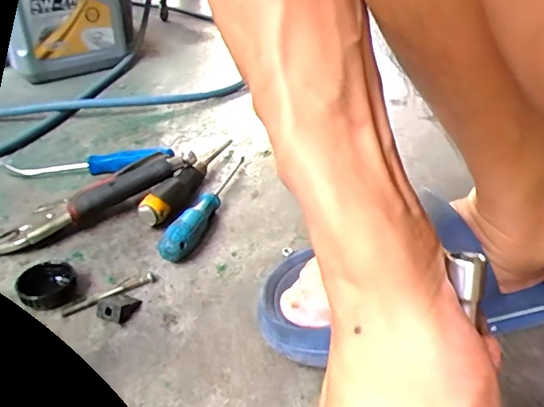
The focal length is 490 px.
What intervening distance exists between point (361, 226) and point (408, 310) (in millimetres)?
32

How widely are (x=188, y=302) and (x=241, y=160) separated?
0.24 meters

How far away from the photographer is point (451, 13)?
0.18m

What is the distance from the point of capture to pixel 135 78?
0.89 m

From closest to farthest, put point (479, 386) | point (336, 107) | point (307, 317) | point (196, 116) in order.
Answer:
point (479, 386) < point (336, 107) < point (307, 317) < point (196, 116)

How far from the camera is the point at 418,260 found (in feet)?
0.57

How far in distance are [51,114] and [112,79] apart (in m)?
0.19

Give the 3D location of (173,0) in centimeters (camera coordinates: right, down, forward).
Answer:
(-38.4, -79.5, 190.4)

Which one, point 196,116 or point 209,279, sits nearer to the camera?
point 209,279

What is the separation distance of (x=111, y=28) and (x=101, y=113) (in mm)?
283

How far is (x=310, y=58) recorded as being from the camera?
0.19m

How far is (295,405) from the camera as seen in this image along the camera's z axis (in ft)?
1.04

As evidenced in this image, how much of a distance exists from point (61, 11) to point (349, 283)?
83.4 centimetres

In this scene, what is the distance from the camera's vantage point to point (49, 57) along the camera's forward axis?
0.84 metres

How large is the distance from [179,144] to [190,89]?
24.1cm

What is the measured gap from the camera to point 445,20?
0.18m

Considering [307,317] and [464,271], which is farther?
[307,317]

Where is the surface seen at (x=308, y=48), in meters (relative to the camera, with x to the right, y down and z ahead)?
(0.014, -0.060, 0.189)

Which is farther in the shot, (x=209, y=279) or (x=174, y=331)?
(x=209, y=279)

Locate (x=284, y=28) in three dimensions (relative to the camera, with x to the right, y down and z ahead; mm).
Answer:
(5, -67, 188)

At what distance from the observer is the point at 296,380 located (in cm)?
33.4

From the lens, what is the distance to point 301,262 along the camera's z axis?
0.40m

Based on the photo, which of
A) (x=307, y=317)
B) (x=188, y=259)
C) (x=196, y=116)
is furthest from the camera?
(x=196, y=116)
